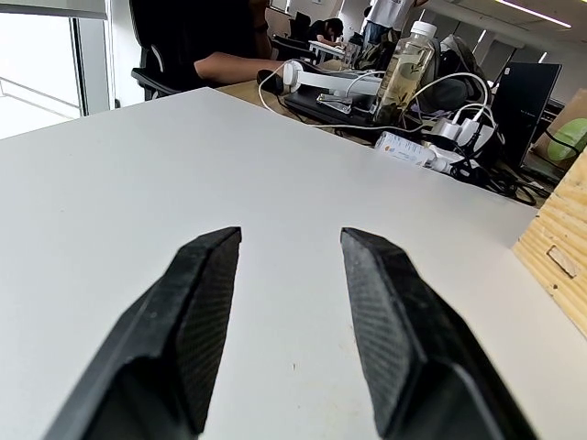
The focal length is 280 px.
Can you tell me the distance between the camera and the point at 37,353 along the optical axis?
12.2 cm

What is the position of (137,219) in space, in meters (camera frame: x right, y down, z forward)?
(-0.116, -0.006, 0.208)

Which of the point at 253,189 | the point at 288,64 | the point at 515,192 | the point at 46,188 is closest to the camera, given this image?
the point at 46,188

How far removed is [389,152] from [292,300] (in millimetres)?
408

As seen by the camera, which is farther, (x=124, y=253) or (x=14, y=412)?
(x=124, y=253)

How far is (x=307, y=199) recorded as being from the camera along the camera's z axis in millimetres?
300

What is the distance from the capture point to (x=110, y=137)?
0.293m

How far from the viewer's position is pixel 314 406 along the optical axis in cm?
13.5

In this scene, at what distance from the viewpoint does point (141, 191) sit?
0.237 meters

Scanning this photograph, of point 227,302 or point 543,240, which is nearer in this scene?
point 227,302

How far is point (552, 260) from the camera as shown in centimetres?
28.0

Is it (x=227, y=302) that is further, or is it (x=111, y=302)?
(x=111, y=302)

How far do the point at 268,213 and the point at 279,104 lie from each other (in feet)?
1.469

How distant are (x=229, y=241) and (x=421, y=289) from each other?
0.178 ft

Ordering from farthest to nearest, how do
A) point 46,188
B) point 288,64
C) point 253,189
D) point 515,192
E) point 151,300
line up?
point 288,64 > point 515,192 > point 253,189 > point 46,188 > point 151,300

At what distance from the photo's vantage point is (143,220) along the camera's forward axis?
209 mm

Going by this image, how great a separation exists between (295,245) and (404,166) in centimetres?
34.2

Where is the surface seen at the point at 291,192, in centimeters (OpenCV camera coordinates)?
(-0.2, -4.0, 30.1)

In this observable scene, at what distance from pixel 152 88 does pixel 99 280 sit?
3.263 feet

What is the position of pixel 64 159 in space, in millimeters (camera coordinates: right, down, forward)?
(-199, -60, 243)

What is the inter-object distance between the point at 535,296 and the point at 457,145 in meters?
0.400

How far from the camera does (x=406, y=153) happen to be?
0.497 meters

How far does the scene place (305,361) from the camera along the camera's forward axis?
152mm
